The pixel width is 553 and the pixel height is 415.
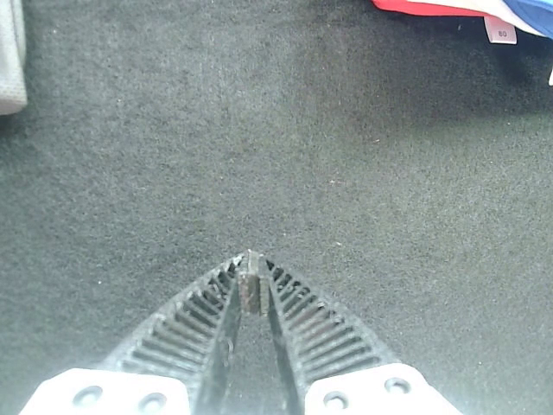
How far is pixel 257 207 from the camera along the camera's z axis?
0.524 ft

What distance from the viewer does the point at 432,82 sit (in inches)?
7.52

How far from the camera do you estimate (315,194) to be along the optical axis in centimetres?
16.6

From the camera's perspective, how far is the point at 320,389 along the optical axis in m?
0.074

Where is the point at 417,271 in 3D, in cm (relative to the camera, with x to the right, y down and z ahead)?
(6.2, 3.0, 16.9)

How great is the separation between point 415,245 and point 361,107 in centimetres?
6.6

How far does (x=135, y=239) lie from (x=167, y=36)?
0.087 m

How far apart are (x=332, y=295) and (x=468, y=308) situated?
0.203ft

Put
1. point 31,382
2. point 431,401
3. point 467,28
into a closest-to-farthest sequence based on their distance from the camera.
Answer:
point 431,401 → point 31,382 → point 467,28

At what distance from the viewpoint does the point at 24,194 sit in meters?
0.143

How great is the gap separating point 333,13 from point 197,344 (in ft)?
0.535

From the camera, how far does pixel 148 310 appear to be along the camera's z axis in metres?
0.144

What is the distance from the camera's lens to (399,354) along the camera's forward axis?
0.159 m

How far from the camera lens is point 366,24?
190mm

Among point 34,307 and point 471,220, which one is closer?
point 34,307

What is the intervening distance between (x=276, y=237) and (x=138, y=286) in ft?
0.181

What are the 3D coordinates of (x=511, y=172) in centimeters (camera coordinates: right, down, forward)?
(11.5, -1.4, 18.9)

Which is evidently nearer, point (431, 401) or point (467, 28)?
point (431, 401)

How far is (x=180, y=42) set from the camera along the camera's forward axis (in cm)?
16.8

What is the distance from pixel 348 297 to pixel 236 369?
0.171 feet

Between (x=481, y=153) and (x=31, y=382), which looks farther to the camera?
(x=481, y=153)

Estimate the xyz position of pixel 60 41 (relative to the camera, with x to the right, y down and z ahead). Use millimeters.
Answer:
(-85, -64, 158)

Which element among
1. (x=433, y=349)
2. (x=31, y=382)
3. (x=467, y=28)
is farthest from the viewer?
(x=467, y=28)
